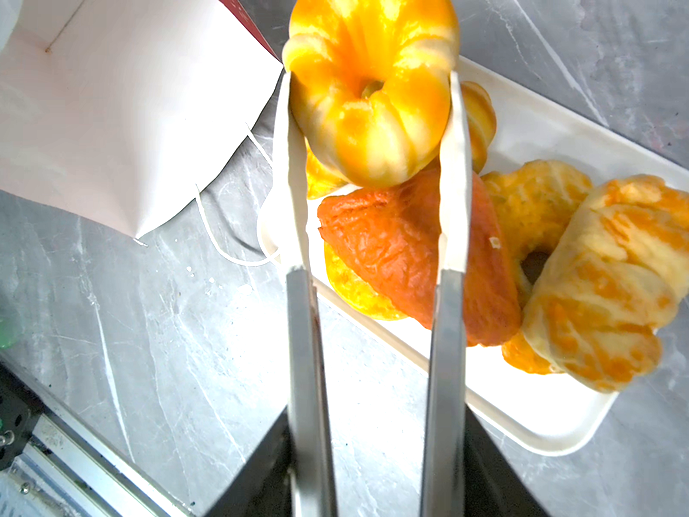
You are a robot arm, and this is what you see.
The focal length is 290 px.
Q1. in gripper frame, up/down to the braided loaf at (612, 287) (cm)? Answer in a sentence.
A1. Relative to where the jaws point in the wrist view, the braided loaf at (612, 287) is 0.8 cm up.

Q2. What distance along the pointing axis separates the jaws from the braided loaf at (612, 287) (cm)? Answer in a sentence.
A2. The braided loaf at (612, 287) lies ahead of the gripper tips, along the gripper axis, by 5.7 cm.

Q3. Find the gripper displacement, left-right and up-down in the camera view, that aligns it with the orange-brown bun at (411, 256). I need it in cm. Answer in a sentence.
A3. Aligning the claw with the orange-brown bun at (411, 256) in the tool frame takes 2.3 cm to the right and 1.1 cm up.

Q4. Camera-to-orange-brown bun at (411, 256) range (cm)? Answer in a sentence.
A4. From where the picture was taken, the orange-brown bun at (411, 256) is about 16.3 cm away.

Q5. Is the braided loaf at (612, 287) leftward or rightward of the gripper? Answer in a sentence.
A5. Relative to the end effector, the braided loaf at (612, 287) falls on the right.

